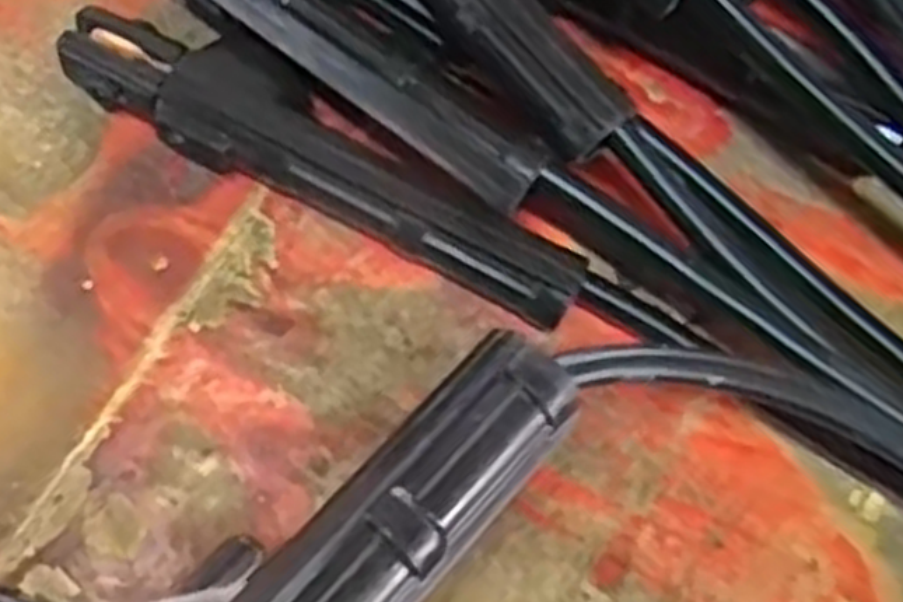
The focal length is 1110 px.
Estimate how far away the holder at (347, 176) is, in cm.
38.7
